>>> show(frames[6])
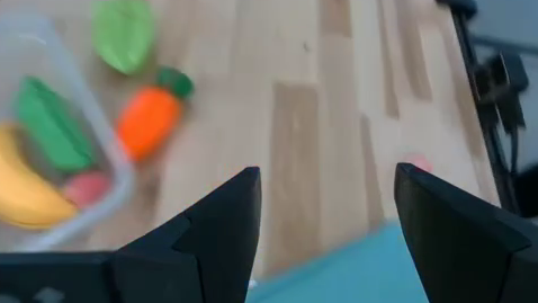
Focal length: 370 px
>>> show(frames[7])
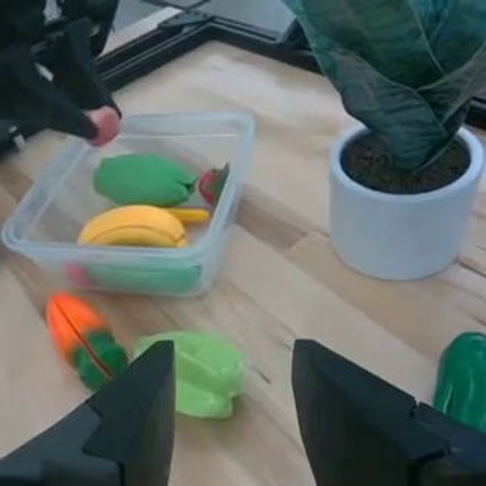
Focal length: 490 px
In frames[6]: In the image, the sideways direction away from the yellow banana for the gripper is right.
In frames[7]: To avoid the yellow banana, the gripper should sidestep right.
